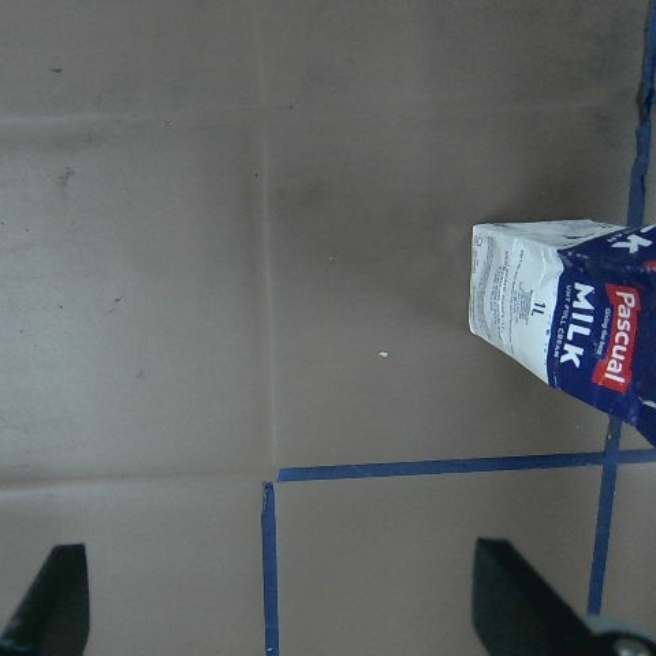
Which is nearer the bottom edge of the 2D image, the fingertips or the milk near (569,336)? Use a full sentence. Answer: The fingertips are closer to the bottom edge than the milk near (569,336).
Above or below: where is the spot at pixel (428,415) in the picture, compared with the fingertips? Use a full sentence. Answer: The spot at pixel (428,415) appears above the fingertips in the picture.
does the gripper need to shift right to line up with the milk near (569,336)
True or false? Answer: True
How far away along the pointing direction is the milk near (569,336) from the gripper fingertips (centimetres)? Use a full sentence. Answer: Depth-wise, along the approach, the milk near (569,336) lies in front of the fingers by 13.7 centimetres.
